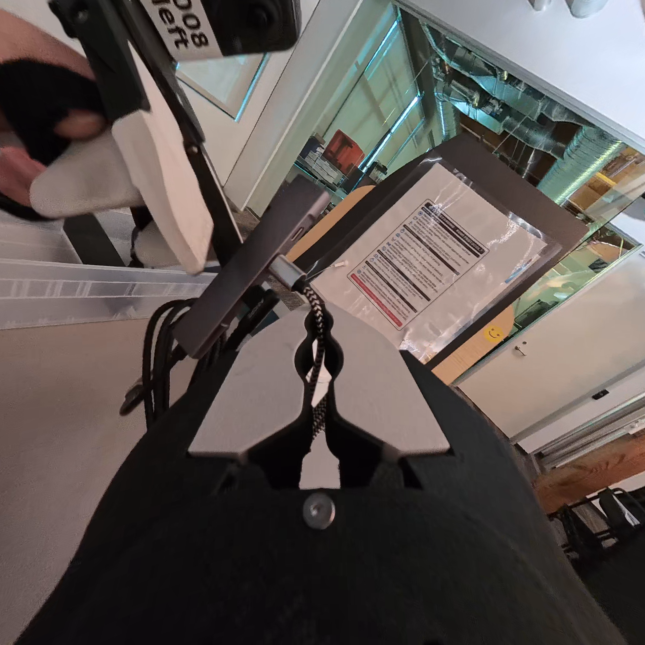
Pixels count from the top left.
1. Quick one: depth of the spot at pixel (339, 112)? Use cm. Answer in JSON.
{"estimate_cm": 383.6}
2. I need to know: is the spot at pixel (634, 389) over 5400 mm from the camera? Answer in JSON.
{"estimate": false}
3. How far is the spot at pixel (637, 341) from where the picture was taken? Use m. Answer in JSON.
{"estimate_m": 2.933}
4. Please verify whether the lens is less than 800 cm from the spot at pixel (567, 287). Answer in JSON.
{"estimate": true}
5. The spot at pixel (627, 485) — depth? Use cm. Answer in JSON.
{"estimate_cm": 299.4}
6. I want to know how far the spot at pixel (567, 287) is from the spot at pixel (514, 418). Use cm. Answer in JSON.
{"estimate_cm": 195.9}
